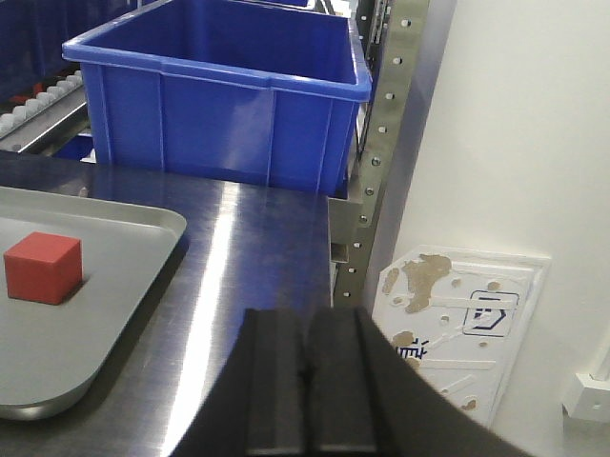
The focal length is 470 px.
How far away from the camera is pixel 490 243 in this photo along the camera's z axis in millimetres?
846

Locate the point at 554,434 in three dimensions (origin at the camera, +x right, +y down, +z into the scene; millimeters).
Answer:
(525, 473, 1004)

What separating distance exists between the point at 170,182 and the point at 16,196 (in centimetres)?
15.7

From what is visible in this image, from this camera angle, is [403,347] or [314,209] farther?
[403,347]

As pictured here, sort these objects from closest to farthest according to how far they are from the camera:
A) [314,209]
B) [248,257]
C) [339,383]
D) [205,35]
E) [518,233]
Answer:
[339,383] < [248,257] < [314,209] < [518,233] < [205,35]

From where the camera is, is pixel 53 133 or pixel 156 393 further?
pixel 53 133

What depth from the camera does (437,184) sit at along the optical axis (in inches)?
31.91

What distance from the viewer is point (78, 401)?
0.864ft

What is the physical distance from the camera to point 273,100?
1.769ft

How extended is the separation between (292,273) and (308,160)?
207 mm

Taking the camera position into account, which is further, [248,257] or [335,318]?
[248,257]

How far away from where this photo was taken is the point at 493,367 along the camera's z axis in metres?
0.928

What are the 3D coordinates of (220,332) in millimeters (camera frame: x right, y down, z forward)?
(-59, 85, 331)

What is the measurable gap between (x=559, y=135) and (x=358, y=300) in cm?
42.2

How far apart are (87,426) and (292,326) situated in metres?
0.208

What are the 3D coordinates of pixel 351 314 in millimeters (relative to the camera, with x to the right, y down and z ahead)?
(10, 23, 106)

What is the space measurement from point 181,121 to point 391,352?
0.515 m

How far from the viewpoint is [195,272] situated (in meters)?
0.392

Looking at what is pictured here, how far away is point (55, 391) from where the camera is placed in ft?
0.867

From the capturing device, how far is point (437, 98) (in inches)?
30.03

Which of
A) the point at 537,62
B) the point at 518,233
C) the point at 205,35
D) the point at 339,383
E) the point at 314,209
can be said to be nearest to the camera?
the point at 339,383

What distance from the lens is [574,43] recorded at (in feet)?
2.352

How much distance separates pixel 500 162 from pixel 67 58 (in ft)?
2.137
